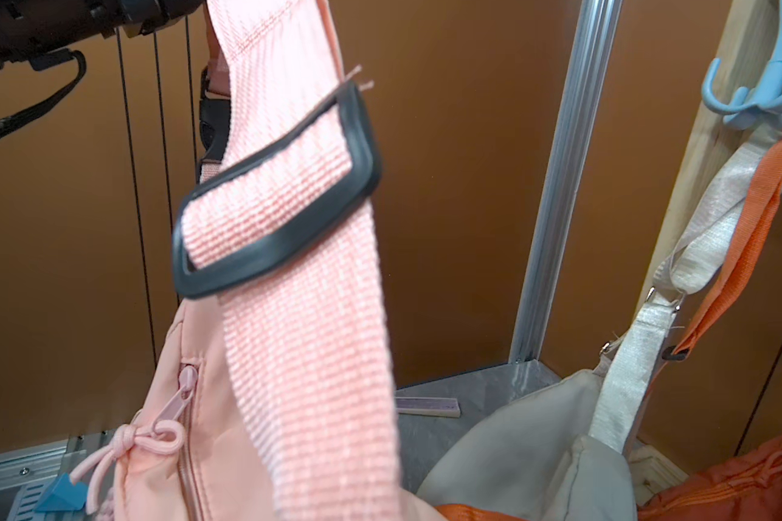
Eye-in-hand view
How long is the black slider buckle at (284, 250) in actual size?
45 millimeters
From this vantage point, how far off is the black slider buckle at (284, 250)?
69 millimeters
